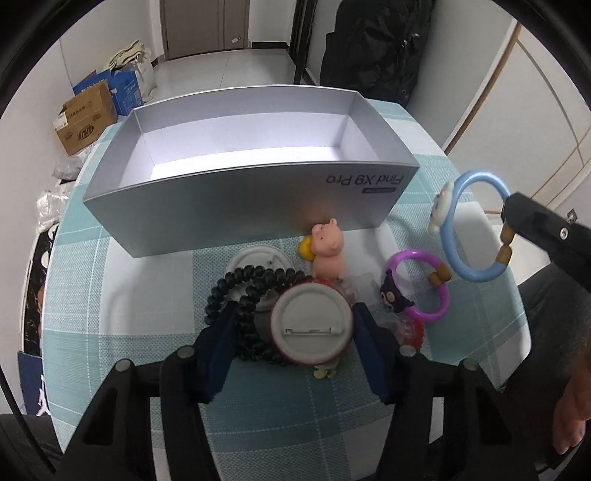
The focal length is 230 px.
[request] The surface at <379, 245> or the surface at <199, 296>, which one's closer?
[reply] The surface at <199, 296>
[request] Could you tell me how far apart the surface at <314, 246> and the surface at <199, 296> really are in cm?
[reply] 7.4 cm
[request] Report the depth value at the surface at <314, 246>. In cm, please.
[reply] 12.9 cm
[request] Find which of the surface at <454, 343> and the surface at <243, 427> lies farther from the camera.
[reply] The surface at <454, 343>
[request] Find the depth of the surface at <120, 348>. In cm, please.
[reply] 10.0 cm
